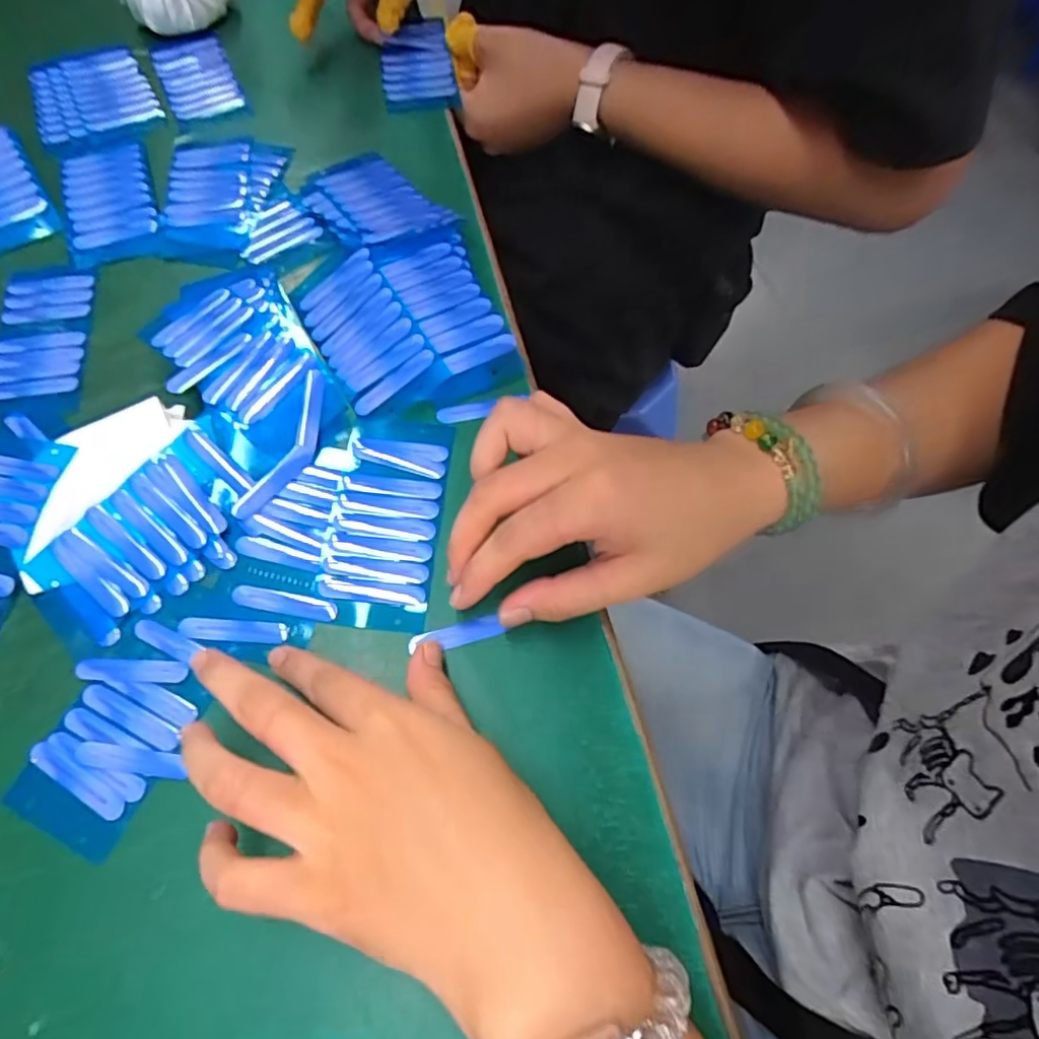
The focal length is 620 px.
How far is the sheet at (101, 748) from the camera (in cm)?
26.9
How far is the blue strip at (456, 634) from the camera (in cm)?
28.8
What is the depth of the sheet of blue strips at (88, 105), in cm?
45.9
